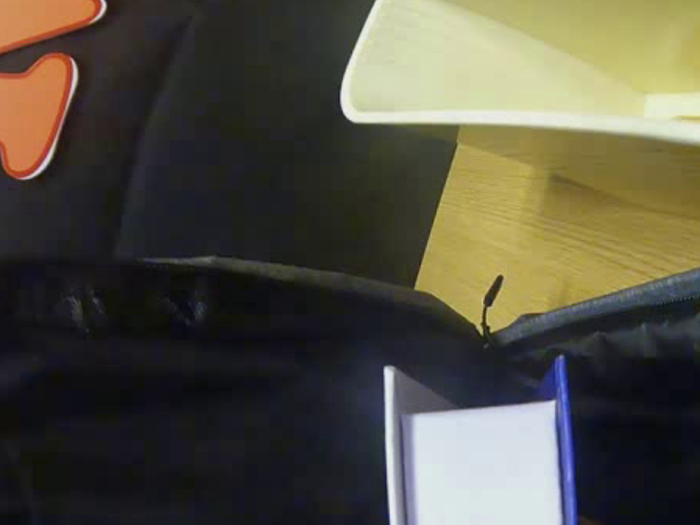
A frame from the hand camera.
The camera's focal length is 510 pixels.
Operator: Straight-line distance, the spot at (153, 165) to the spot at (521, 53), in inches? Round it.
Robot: 12
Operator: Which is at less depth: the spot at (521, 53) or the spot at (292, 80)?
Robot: spot at (521, 53)
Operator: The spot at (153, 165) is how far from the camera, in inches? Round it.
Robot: 16
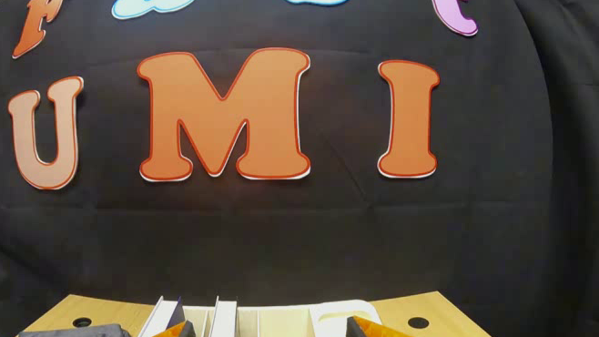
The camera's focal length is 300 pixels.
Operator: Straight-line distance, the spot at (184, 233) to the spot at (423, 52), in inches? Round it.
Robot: 29
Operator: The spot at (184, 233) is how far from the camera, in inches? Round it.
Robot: 23
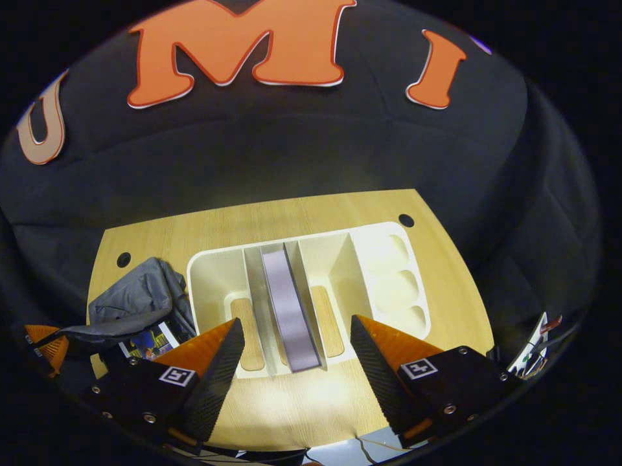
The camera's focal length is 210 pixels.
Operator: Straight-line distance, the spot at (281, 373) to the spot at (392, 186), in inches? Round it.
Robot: 27
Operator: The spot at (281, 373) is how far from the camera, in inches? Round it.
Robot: 12
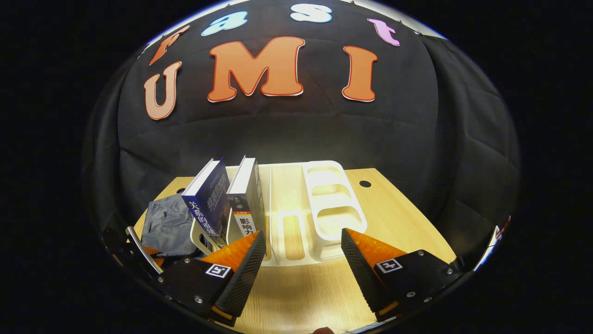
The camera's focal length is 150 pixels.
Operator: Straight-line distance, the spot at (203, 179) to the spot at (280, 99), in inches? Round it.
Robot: 16
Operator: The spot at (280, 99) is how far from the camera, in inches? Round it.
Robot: 19
